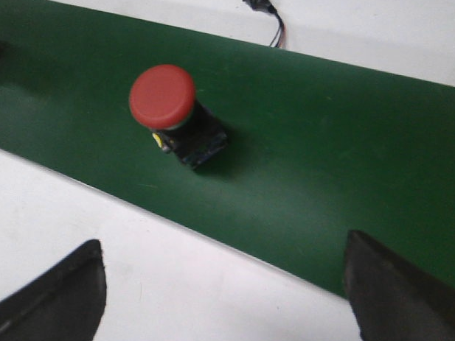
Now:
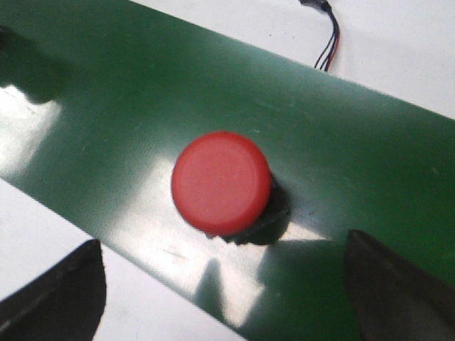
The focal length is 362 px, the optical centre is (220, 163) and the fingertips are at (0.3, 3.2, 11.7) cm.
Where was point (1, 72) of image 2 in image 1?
[3, 75]
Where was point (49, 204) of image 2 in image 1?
[47, 164]
